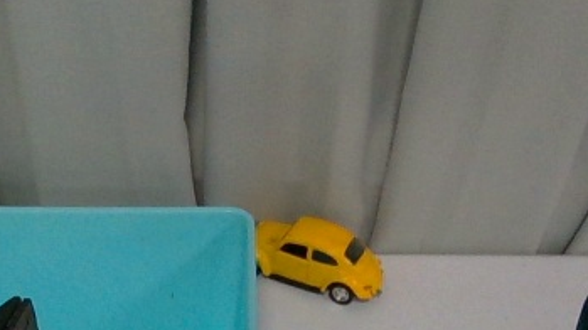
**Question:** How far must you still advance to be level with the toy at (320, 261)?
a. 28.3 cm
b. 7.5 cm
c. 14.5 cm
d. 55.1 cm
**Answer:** a.

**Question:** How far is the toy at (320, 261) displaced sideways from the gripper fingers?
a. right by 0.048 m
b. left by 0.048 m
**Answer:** a.

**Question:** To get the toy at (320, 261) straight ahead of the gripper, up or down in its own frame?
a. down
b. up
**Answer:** a.

